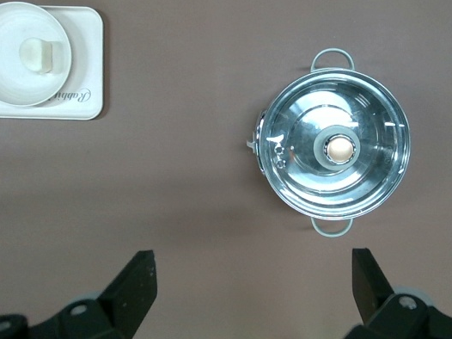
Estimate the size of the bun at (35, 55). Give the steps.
True span ≈ 6.3 cm
Opposite edges: (35, 38), (35, 71)
Apparent span = 71 - 38 = 33 px
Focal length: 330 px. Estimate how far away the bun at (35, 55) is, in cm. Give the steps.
Distance from the camera = focal length × true span / apparent span = 330 × 6.3 / 33 = 63.0 cm
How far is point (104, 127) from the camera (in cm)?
66.5
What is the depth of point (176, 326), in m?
0.683
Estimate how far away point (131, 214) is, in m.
0.673
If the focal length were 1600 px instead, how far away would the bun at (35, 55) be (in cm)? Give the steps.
Distance from the camera = focal length × true span / apparent span = 1600 × 6.3 / 33 = 305.5 cm
